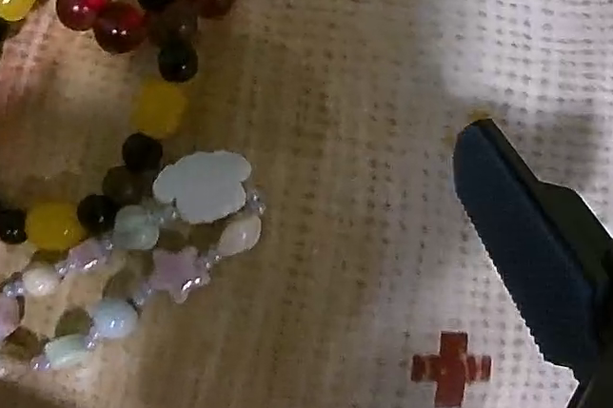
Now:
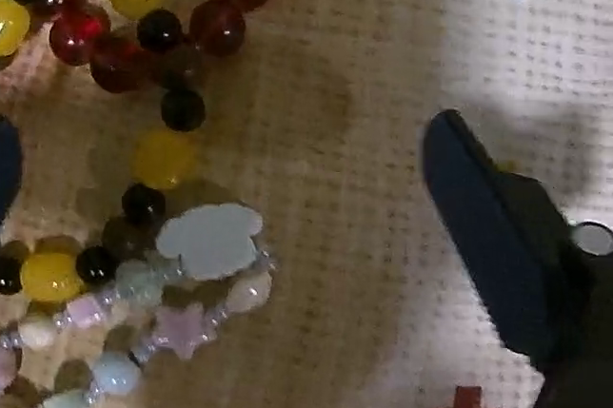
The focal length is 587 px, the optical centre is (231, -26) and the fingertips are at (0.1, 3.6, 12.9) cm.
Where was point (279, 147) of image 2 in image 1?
[267, 99]
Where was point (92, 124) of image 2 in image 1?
[95, 82]
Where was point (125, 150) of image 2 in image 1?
[124, 104]
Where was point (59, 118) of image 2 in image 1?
[64, 78]
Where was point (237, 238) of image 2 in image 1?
[228, 183]
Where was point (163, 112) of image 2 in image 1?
[159, 67]
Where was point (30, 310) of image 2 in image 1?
[34, 259]
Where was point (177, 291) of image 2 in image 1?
[173, 235]
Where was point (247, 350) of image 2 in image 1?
[239, 293]
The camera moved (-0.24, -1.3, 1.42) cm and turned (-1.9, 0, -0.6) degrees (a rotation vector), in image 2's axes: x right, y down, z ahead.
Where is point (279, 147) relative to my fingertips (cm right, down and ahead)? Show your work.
In image 1: (267, 99)
Lens distortion: small
Without the rotation = (267, 99) rotated by (1.9, 0, 0.6) degrees = (266, 79)
Parallax in y = 79 - 147 = -68 px
Pixels from centre = 79 - (-26) = 105 px
Depth = (focal length * move down - pixels from centre * move ahead) / parallax = (587 * (-1.3) - 105 * 1.42) / (-68) = (-763.1 - 149.1) / (-68) = -912.2 / (-68) = 13.4 cm
Right of the camera ~ 1.1 cm
Down from the camera ~ 4.1 cm
Offset = (right, down, depth) - fingertips = (1.1, 4.1, 13.4) - (0.1, 3.6, 12.9) = (1.0, 0.5, 0.5) cm
Between the fingers? yes
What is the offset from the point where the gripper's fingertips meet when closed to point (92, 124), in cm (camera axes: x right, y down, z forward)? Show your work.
In image 1: (95, 82)
Lens distortion: small
Without the rotation = (95, 82) rotated by (1.9, 0, 0.6) degrees = (95, 61)
Parallax in y = 61 - 124 = -63 px
Pixels from centre = 61 - (-26) = 87 px
Depth = (focal length * move down - pixels from centre * move ahead) / parallax = (587 * (-1.3) - 87 * 1.42) / (-63) = (-763.1 - 123.54) / (-63) = -886.64 / (-63) = 14.1 cm
Right of the camera ~ -3.5 cm
Down from the camera ~ 3.8 cm
Offset = (right, down, depth) - fingertips = (-3.5, 3.8, 14.1) - (0.1, 3.6, 12.9) = (-3.6, 0.2, 1.2) cm
Between the fingers? maybe
